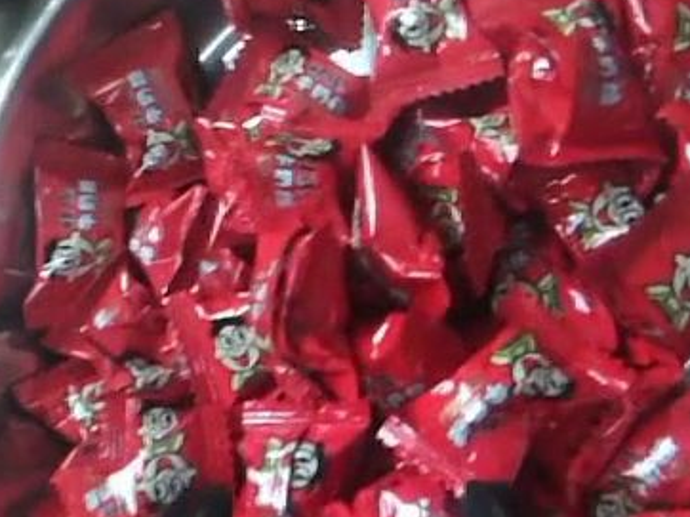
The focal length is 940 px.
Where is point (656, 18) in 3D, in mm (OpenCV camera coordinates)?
(62, -48, 190)

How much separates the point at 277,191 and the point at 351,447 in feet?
0.18

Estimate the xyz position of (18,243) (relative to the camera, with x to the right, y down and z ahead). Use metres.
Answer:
(-0.080, -0.004, 0.233)

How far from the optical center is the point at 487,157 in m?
0.19

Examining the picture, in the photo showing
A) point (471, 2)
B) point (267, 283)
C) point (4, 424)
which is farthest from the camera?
point (4, 424)

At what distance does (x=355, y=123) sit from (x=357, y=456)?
0.243 feet

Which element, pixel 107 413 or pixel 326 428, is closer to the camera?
pixel 326 428

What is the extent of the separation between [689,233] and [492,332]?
42 mm

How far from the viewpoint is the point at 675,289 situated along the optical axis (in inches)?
6.76

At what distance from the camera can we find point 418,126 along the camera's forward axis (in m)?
0.21

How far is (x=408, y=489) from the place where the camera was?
0.578 ft

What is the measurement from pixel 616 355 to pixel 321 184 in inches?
2.74

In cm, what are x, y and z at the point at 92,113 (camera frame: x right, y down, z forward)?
(-6.3, -3.6, 23.8)

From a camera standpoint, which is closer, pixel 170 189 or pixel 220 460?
pixel 220 460

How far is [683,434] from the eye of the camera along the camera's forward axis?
179 millimetres

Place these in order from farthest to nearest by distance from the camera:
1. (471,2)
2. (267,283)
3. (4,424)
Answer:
(4,424)
(471,2)
(267,283)

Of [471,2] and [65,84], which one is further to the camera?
[65,84]

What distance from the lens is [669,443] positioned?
17.9cm

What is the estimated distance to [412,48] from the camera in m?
0.21

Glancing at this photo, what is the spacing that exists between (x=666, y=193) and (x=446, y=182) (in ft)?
0.14

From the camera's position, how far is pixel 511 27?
0.635 feet

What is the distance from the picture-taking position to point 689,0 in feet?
0.62

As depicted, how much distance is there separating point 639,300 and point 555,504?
1.73 inches
